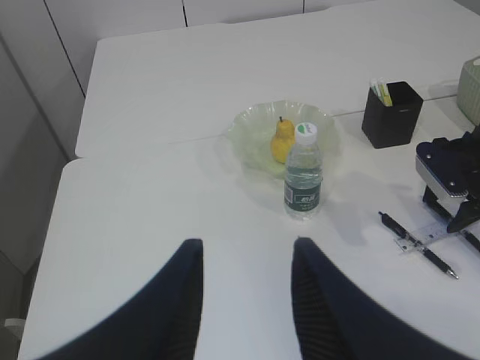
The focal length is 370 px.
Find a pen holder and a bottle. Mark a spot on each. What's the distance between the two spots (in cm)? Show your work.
Pen holder: at (387, 125), depth: about 70.2 cm
Bottle: at (304, 178), depth: about 55.5 cm
Difference in the image plane: about 20.6 cm
Depth difference = 70.2 - 55.5 = 14.7 cm
Total distance = sqrt(difference in the image plane^2 + depth difference^2) = sqrt(20.6^2 + 14.7^2) = 25.3 cm
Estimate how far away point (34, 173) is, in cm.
133.0
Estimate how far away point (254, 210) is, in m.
0.648
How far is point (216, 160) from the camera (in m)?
0.751
